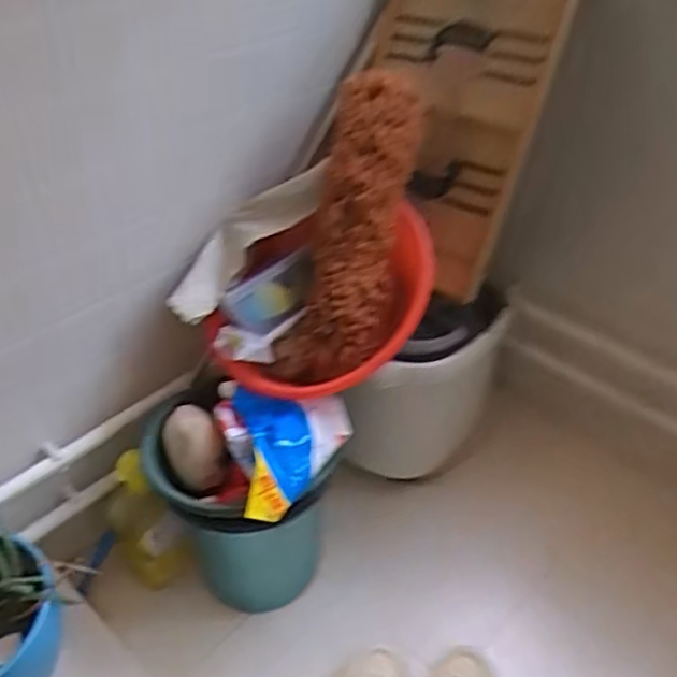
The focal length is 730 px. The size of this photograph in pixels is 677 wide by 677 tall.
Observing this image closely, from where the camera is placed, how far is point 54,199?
2.643ft

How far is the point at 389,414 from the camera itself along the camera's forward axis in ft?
3.56

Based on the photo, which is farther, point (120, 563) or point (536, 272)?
point (536, 272)

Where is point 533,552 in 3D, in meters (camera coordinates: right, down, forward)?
(0.315, 0.346, 1.171)

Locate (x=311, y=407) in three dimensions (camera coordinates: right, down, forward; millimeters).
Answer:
(-35, 87, 915)

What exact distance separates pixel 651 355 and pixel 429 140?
539mm

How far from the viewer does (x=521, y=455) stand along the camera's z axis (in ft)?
3.97

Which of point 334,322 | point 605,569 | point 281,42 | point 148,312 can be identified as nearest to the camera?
point 281,42

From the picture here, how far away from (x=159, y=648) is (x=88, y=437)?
0.32 m

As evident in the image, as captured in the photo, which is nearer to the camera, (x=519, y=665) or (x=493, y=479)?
(x=519, y=665)

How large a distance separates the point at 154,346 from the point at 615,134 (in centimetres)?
75.6

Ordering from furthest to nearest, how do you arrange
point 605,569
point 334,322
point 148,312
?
point 605,569
point 148,312
point 334,322

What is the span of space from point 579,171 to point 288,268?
499 mm

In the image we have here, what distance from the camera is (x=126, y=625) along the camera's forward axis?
3.525 feet

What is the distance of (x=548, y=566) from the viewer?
116.4 cm

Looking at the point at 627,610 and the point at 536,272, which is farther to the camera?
the point at 536,272

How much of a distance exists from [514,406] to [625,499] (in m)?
0.23

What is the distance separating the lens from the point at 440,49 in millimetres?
872

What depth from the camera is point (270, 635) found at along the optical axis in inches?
41.74

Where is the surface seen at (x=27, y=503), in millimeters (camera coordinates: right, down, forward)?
(-438, 232, 1020)

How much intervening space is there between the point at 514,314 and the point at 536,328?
0.160 ft

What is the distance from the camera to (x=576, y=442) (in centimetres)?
119.8

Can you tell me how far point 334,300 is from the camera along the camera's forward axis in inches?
36.62
